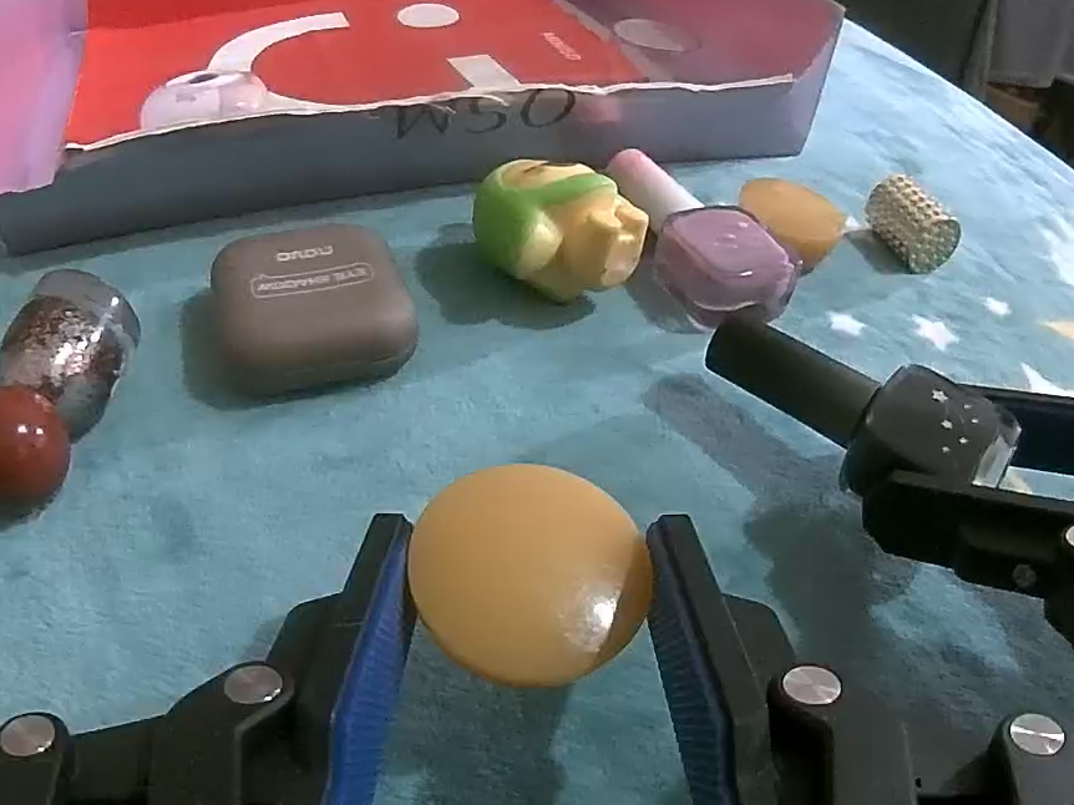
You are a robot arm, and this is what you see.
Where along the depth axis is the purple bottle near (717, 258), counting from the camera?
Answer: The depth is 21.1 centimetres.
What does the grey case near (308, 303) measure across?
Answer: Around 4.7 centimetres across.
camera to the grey case near (308, 303) distance pls
Answer: The grey case near (308, 303) sits about 17.5 centimetres away.
How far from the grey case near (308, 303) is the purple bottle near (717, 258)?
Answer: That's roughly 11.2 centimetres.
